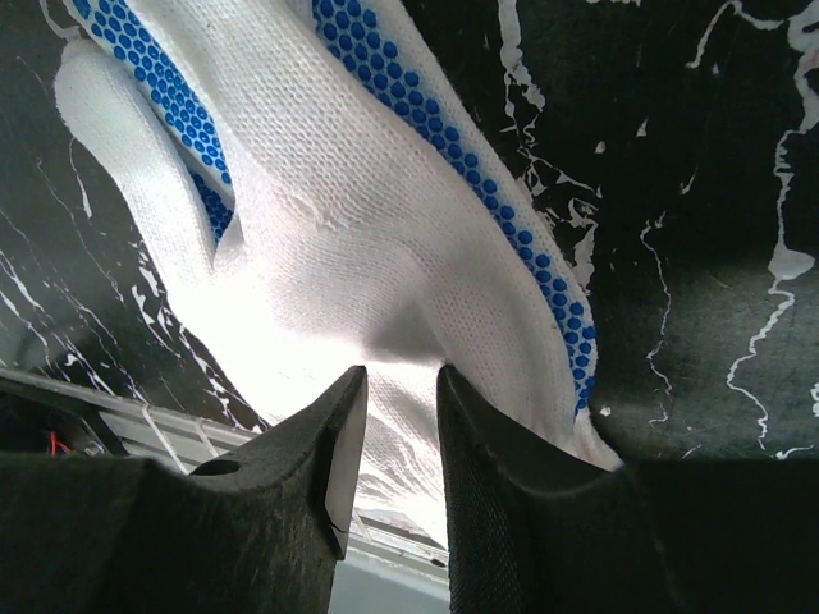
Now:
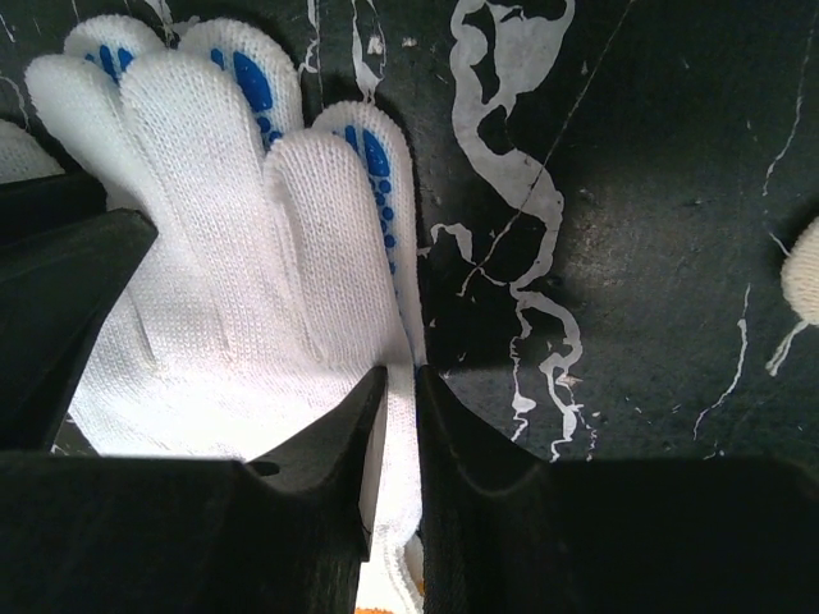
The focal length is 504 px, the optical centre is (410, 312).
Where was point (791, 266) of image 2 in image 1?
out of view
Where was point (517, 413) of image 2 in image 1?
[777, 283]
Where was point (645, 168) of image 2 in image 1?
out of view
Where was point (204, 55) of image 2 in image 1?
out of view
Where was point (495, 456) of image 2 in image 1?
on the gripper
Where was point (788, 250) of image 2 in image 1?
out of view
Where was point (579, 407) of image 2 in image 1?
out of view
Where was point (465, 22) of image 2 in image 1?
out of view
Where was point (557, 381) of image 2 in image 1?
out of view
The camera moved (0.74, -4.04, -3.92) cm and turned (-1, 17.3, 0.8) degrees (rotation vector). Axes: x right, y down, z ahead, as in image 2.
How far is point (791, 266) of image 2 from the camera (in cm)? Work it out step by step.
Match in image 1: out of view, so can't triangulate
Depth: about 10.7 cm
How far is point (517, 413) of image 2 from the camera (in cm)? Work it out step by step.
Match in image 1: (777, 283)
Lens distortion: small
With the camera's turn undone = (777, 283) rotated by (1, -17.3, -0.8) degrees = (581, 276)
Parallax in y = 276 - 413 = -137 px
Pixels from centre = 276 - 312 = -36 px
Depth = (focal length * move down - pixels from centre * move ahead) / parallax = (504 * (-4.04) - (-36) * (-3.92)) / (-137) = (-2036.16 - 141.12) / (-137) = -2177.28 / (-137) = 15.9 cm
